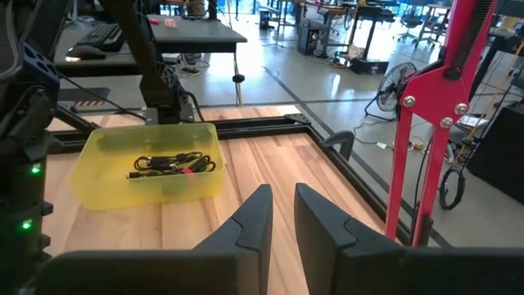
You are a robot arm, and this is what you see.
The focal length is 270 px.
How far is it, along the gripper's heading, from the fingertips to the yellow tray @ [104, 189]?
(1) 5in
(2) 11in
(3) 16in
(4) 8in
2
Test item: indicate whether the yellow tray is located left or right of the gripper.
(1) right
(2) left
2
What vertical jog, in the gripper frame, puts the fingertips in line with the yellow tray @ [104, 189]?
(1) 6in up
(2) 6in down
2
